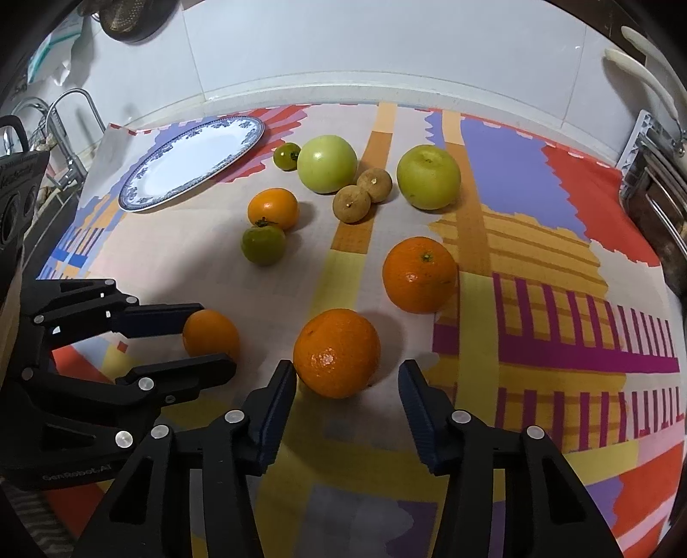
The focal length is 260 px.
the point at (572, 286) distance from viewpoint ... 153 millimetres
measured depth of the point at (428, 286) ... 127 millimetres
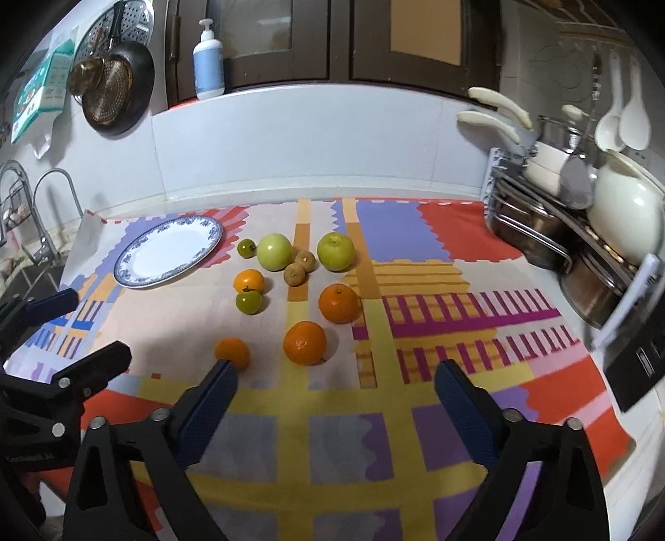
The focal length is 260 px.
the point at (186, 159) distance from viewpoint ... 417 millimetres
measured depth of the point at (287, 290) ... 312 millimetres
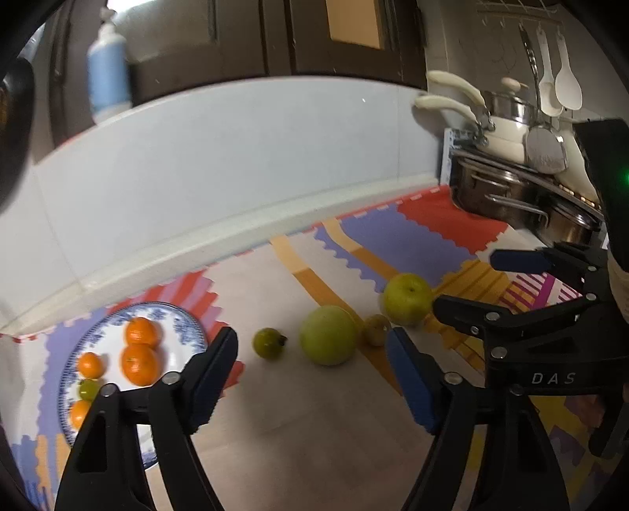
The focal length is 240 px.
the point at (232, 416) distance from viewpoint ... 155 millimetres
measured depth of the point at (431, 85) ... 406 millimetres
